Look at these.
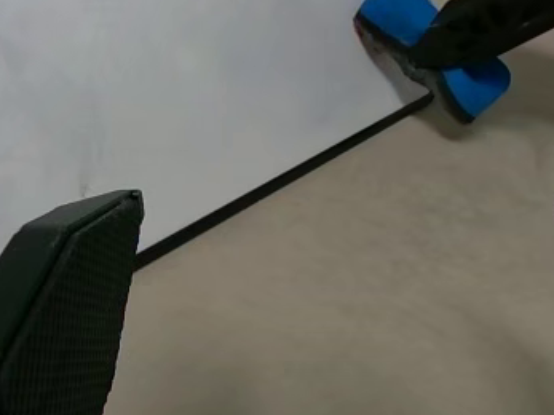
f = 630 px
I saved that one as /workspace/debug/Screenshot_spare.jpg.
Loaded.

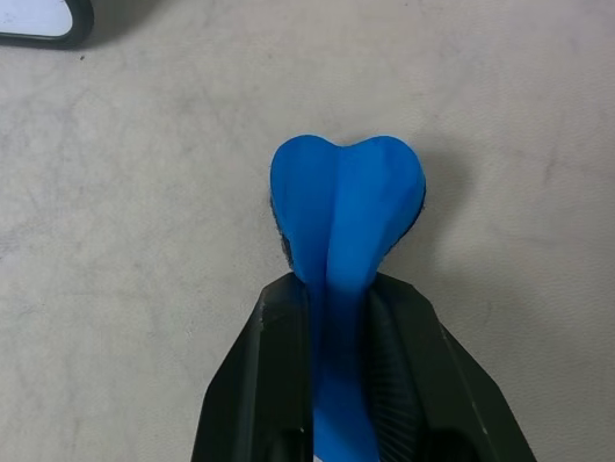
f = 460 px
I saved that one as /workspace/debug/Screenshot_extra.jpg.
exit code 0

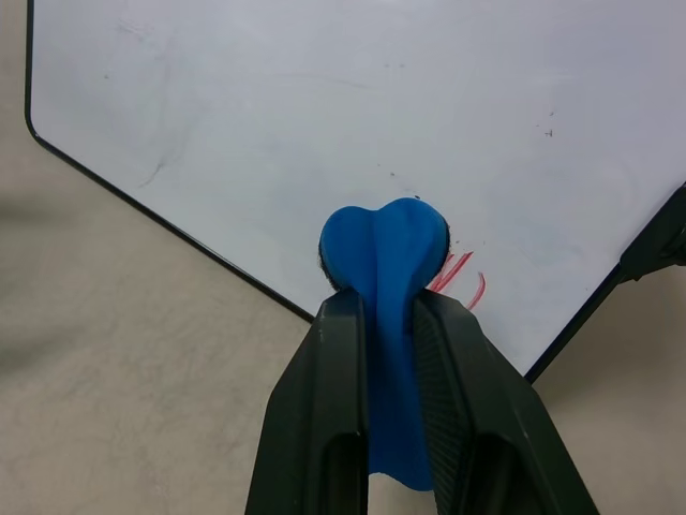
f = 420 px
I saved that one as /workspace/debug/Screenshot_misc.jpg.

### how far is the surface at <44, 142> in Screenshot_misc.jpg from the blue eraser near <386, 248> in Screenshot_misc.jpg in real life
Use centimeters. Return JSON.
{"answer_cm": 24.0}

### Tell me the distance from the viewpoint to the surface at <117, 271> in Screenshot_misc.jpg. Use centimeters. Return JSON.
{"answer_cm": 20.0}

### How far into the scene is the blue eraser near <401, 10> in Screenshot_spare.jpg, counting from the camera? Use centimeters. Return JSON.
{"answer_cm": 25.3}

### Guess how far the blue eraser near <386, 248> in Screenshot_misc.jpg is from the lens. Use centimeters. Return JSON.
{"answer_cm": 9.7}

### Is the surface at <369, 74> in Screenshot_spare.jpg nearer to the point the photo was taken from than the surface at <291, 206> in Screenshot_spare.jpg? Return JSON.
{"answer": false}

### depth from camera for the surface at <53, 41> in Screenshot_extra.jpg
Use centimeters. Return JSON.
{"answer_cm": 12.4}

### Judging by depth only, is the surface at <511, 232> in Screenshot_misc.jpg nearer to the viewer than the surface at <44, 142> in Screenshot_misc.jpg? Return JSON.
{"answer": true}

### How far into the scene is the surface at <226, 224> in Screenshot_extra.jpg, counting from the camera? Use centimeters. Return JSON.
{"answer_cm": 11.8}

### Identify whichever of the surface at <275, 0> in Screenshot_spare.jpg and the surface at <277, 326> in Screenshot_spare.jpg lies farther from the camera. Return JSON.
{"answer": "surface at <275, 0> in Screenshot_spare.jpg"}

